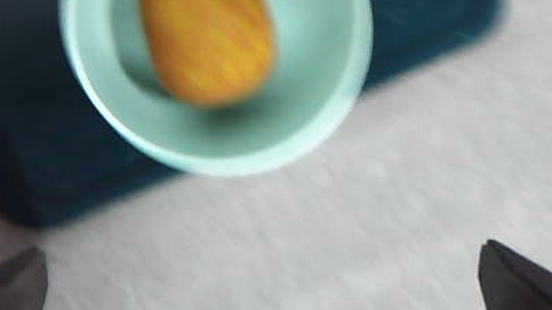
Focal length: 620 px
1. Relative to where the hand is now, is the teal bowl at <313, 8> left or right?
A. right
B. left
A
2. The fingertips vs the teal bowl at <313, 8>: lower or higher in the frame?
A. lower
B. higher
A
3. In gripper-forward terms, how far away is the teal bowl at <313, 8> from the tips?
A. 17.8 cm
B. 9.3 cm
A
